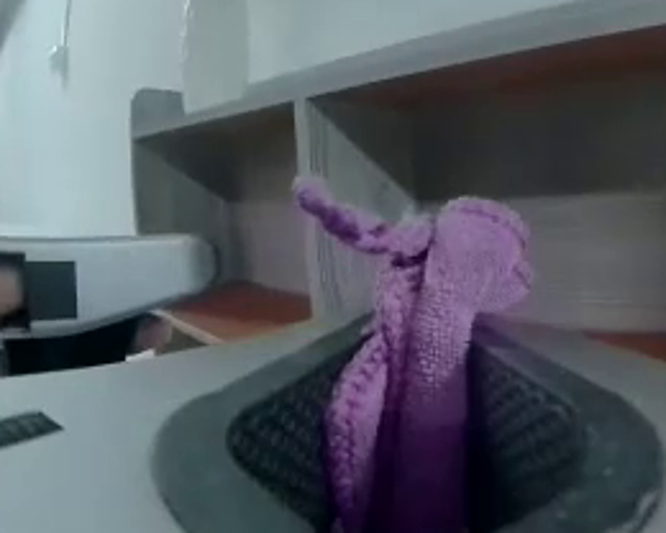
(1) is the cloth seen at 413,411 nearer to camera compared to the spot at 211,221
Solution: yes
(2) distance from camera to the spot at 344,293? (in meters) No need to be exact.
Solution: approximately 0.29 m
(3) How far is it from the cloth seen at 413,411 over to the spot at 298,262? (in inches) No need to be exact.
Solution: approximately 15 in
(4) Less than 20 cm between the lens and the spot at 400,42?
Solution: no
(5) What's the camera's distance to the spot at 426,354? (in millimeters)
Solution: approximately 97 mm
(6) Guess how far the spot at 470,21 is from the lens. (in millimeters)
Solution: approximately 275 mm
